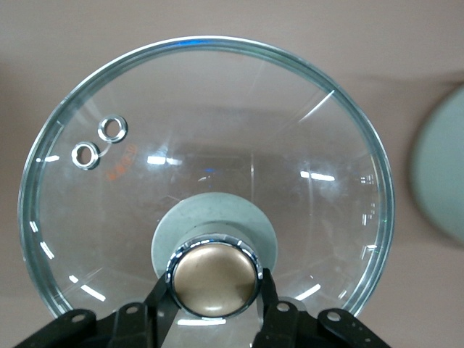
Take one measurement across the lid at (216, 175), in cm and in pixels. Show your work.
True span ≈ 23.4 cm
Edge pixels: (23, 177), (390, 175)
Apparent span = √((390 - 23)² + (177 - 175)²) = 367 px
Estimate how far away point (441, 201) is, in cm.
36.4
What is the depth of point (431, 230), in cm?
44.1
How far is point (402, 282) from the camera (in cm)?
46.9
